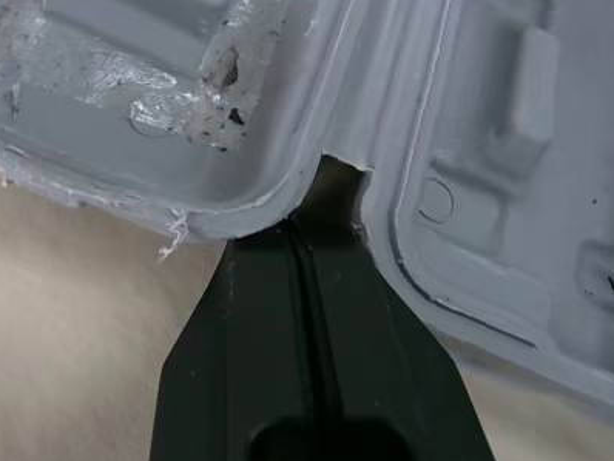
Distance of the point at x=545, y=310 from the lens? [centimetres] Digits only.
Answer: 10.5
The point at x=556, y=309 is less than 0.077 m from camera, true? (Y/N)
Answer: N
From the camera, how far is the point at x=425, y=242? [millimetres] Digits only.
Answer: 99
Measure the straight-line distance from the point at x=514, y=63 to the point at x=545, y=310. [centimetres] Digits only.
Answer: 5.3
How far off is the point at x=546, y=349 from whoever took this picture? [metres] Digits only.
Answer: 0.101
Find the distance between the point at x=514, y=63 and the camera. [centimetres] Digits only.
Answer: 12.7
